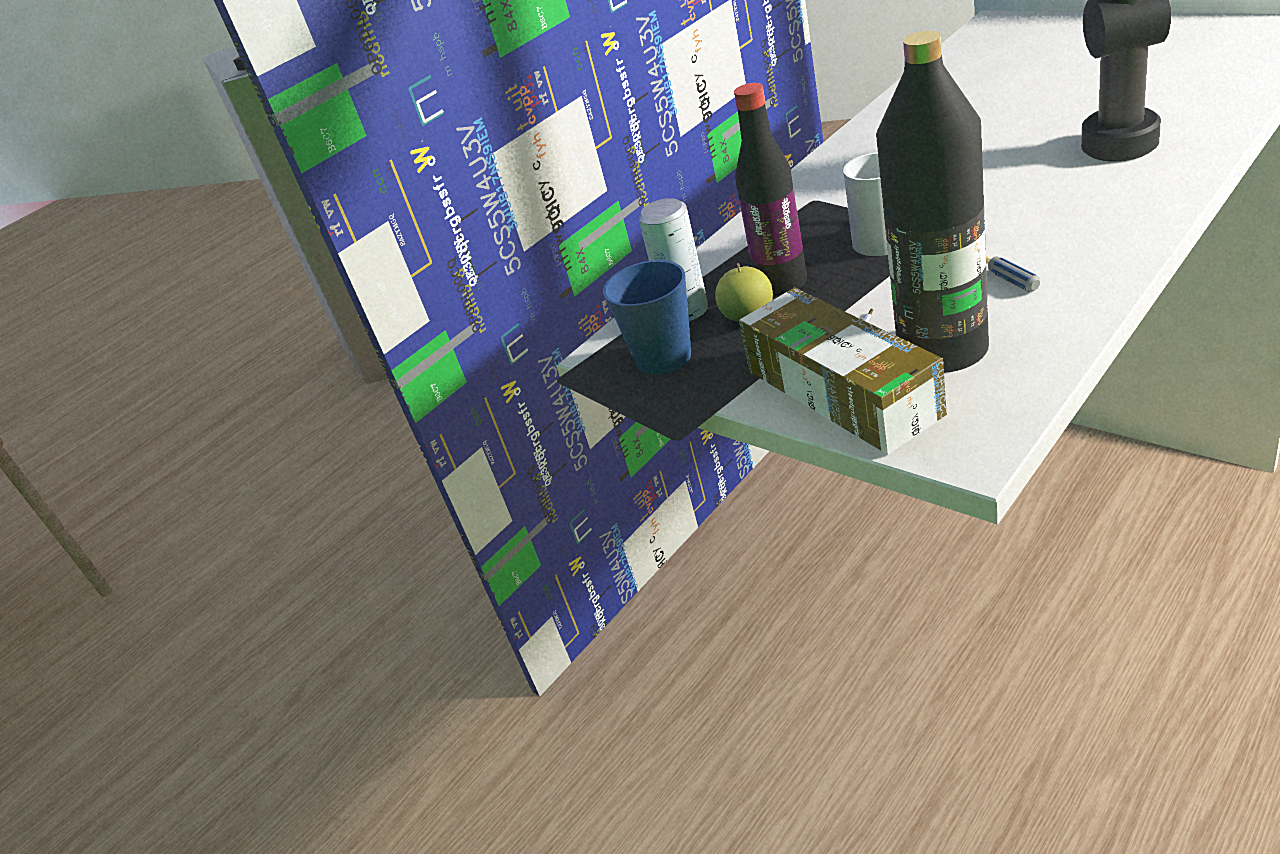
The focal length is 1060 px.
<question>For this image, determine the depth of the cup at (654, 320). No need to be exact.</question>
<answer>roughly 108 centimetres</answer>
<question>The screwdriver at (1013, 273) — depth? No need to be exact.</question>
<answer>roughly 110 centimetres</answer>
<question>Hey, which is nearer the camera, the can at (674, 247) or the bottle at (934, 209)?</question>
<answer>the bottle</answer>
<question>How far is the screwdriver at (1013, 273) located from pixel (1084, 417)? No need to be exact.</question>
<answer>roughly 113 centimetres</answer>
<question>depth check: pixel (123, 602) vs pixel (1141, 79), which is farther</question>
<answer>pixel (123, 602)</answer>
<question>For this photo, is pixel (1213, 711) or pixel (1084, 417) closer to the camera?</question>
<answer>pixel (1213, 711)</answer>
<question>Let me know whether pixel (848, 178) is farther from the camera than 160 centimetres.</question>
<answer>no</answer>
